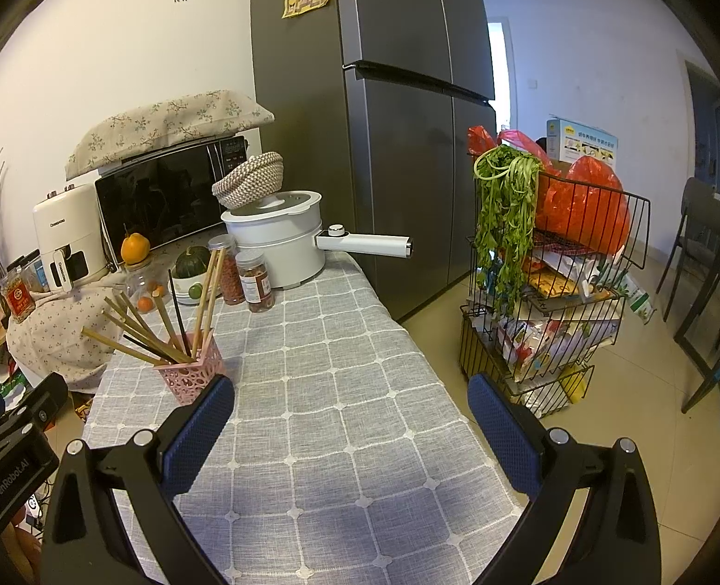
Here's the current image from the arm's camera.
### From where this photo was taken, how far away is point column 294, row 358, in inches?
Approx. 17.4 in

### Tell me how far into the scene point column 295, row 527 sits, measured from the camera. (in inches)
Approx. 8.2 in

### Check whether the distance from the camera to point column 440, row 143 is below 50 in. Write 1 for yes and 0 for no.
1

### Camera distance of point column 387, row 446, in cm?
Approx. 29.4 cm

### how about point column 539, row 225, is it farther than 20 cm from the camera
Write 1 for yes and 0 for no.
1

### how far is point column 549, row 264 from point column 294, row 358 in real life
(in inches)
Approx. 17.6 in

